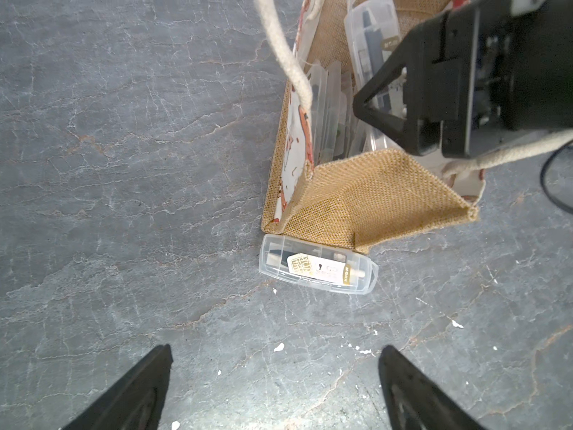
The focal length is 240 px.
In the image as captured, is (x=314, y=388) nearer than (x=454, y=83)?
No

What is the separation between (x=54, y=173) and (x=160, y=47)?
19.7 cm

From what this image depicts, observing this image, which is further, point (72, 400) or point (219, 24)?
point (219, 24)

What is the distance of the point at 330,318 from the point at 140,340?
197 millimetres

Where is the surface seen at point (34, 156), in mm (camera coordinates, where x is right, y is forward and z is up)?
(-274, 248, 60)

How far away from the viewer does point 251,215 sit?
28.3 centimetres

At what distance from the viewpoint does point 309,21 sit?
0.682ft

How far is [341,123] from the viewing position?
0.27 metres

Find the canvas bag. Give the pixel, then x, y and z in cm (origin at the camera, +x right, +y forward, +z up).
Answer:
[372, 194], at (7.6, 21.8, 1.7)

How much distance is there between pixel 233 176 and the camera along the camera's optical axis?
0.29 m

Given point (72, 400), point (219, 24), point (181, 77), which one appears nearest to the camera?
point (72, 400)

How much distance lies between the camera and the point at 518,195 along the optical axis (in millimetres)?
376

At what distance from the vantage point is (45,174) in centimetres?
24.6

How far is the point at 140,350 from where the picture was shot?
0.743 feet

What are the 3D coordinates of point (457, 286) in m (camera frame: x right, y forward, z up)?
(0.217, 0.317, -0.085)

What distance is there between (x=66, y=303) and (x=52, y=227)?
2.97 inches

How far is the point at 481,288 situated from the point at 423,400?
0.33m

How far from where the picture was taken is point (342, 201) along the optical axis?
0.25 m
